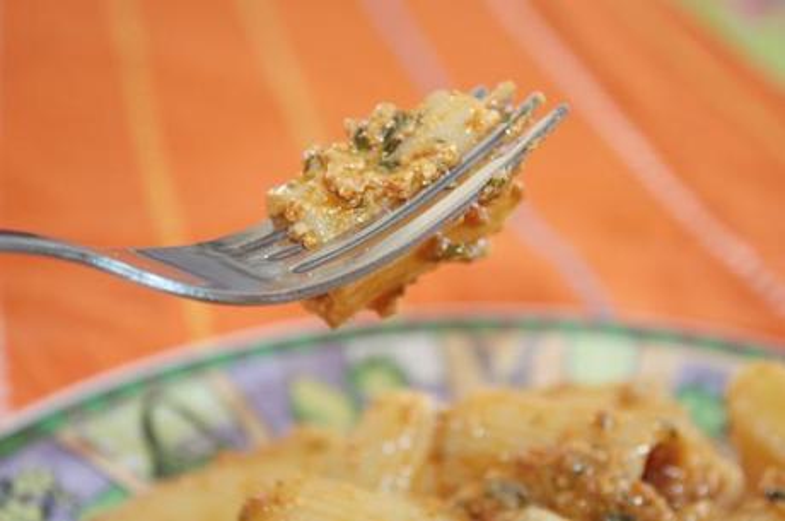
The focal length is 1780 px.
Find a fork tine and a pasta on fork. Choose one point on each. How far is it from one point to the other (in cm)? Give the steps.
Fork tine: pixel (424, 193), depth ≈ 26.7 cm
Pasta on fork: pixel (395, 181), depth ≈ 26.9 cm
Offset in the image plane ≈ 0.5 cm
Depth offset = 26.9 − 26.7 = 0.2 cm
Total distance = √(offset in the image plane² + depth offset²) = √(0.5² + 0.2²) = 0.5 cm
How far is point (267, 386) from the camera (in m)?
0.361
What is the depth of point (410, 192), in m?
0.268
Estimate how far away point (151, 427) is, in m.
0.345
